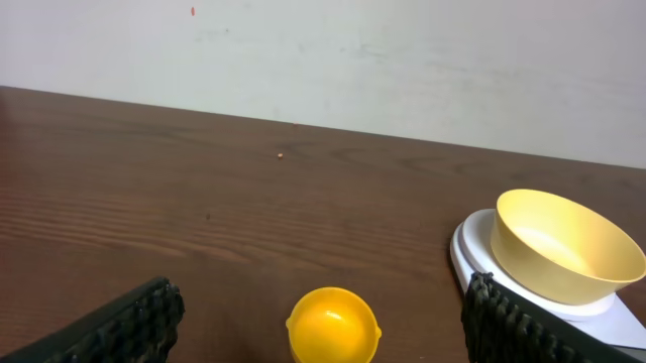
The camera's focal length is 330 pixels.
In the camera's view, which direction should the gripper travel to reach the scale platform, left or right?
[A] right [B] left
A
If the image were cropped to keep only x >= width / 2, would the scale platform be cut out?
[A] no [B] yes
A
